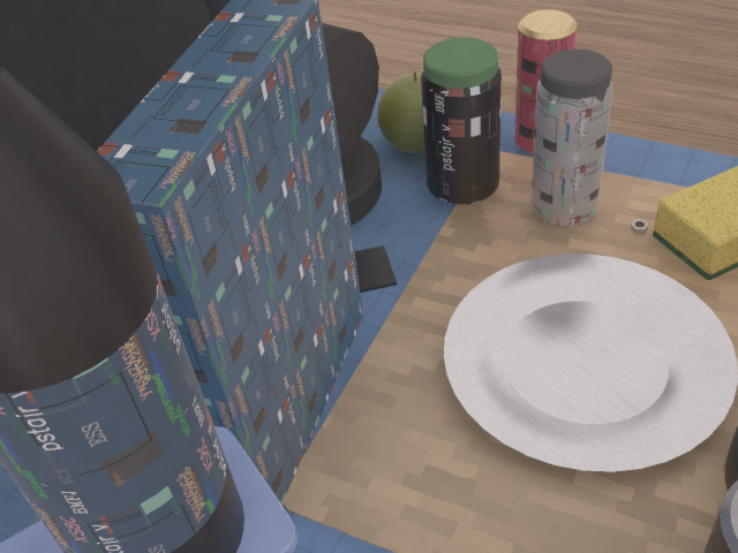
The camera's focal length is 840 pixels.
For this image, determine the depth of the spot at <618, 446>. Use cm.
58.0 cm
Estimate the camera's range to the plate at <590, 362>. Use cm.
64.5 cm
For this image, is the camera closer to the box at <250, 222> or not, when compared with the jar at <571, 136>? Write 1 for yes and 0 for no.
1
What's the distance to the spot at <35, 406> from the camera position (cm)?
25.9 cm
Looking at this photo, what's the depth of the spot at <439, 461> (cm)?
59.8 cm
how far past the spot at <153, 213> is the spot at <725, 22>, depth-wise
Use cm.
185.5 cm
